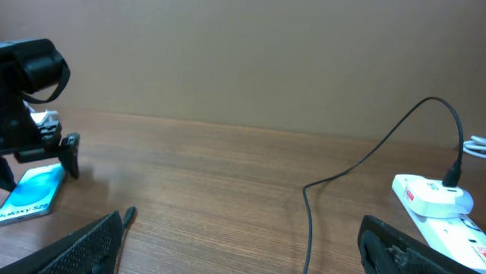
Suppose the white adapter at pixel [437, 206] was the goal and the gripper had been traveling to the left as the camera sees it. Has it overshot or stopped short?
overshot

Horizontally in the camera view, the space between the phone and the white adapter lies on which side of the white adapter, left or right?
left

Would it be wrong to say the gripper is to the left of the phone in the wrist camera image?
yes

